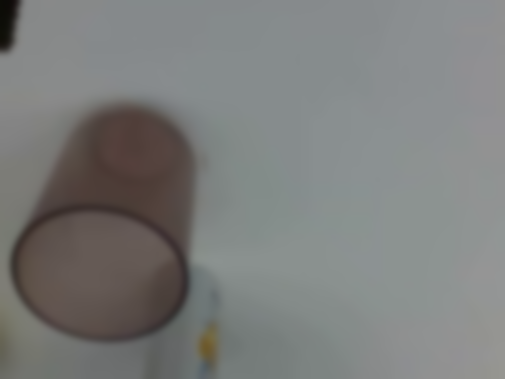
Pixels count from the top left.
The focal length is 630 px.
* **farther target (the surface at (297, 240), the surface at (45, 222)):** The surface at (297, 240)
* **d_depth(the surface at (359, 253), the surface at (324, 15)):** 6.3 cm
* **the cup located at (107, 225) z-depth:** 33.6 cm
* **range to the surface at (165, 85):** 35.7 cm
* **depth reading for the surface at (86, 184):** 29.2 cm
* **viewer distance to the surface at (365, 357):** 43.8 cm
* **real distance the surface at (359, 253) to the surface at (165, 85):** 15.5 cm
